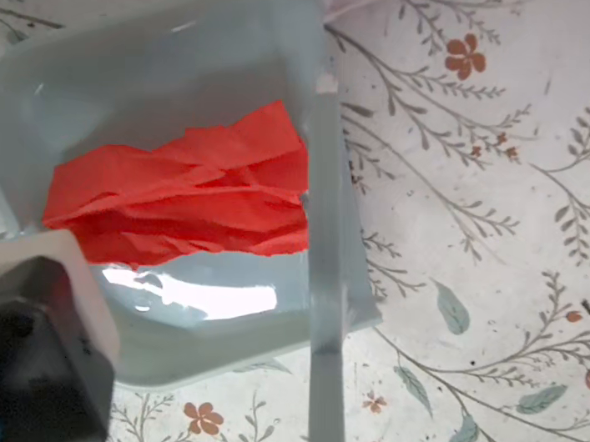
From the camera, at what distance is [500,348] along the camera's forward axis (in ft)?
0.773

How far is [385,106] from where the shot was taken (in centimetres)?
21.1

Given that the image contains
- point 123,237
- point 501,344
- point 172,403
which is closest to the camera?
point 123,237

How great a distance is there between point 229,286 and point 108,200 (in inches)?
2.39

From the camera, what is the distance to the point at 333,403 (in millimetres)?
117

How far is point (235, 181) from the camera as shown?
19.6 centimetres

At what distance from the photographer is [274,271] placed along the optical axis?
22.7cm

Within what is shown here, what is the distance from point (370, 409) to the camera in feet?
0.824

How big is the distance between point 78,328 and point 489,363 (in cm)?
18.6

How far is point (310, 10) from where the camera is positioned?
0.202 metres

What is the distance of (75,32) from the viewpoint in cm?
20.4

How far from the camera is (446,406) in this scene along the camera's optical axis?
24.7cm

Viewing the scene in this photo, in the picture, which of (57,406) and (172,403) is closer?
(57,406)

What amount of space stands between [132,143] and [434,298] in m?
0.132

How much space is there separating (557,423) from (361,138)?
15.3 cm

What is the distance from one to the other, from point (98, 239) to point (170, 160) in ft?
0.121

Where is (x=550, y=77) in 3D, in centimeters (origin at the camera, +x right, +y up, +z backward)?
(9.2, 4.8, -20.1)

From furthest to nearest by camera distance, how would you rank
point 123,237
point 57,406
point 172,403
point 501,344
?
point 172,403, point 501,344, point 123,237, point 57,406

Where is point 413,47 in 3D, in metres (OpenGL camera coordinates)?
(0.043, 0.057, -0.204)

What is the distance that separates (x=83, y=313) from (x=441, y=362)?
0.559ft

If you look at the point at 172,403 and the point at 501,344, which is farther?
the point at 172,403

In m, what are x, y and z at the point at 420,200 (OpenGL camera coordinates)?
(0.050, 0.007, -0.220)

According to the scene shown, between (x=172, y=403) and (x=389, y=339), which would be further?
(x=172, y=403)
